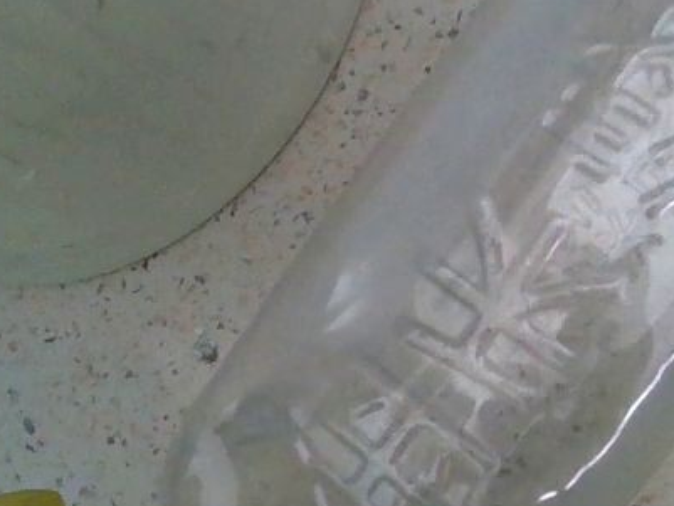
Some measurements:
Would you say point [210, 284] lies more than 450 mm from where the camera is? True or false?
False.

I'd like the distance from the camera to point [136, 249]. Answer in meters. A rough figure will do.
~0.18 m.

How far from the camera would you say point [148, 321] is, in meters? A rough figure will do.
~0.19 m.

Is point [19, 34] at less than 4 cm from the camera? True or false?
False.

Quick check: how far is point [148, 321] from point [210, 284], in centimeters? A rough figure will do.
~2 cm.

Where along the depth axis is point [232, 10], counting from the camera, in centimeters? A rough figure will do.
~13 cm.

